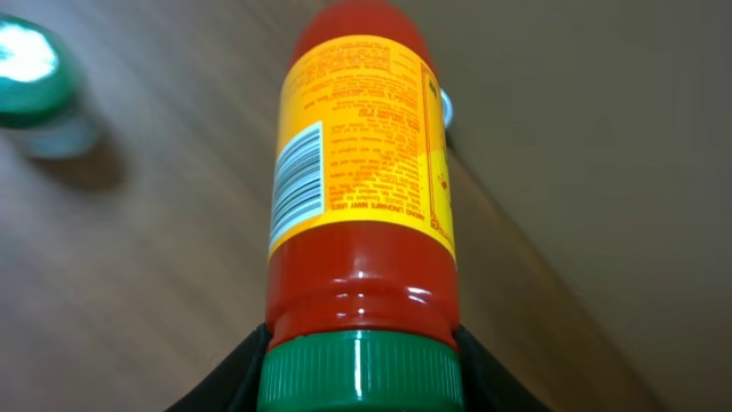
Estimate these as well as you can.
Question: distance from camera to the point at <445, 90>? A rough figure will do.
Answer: 43 cm

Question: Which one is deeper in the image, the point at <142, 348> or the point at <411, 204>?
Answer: The point at <142, 348>

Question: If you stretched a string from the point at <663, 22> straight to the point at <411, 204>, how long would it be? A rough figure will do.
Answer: 31 cm

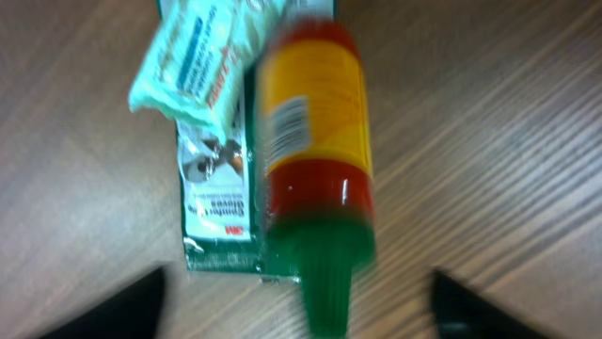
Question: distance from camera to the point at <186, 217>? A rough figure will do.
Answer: 26 cm

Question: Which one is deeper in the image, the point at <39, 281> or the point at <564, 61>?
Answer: The point at <39, 281>

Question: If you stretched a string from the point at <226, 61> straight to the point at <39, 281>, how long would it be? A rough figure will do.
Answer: 31 cm

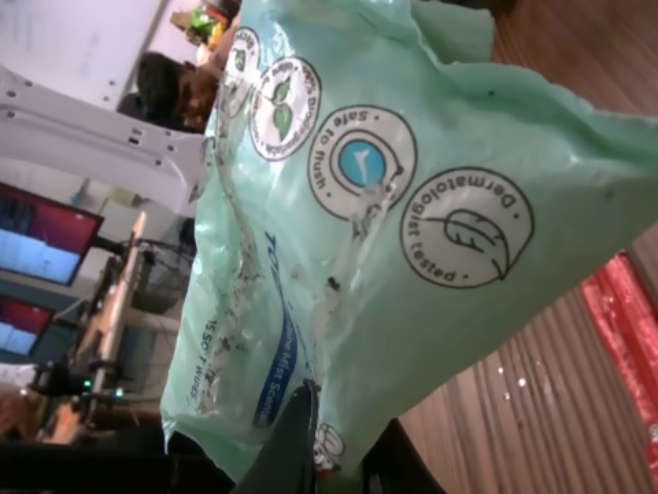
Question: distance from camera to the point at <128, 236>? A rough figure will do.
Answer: 230 cm

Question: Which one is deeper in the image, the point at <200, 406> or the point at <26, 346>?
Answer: The point at <26, 346>

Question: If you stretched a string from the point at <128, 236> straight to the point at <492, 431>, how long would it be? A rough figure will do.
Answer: 233 cm

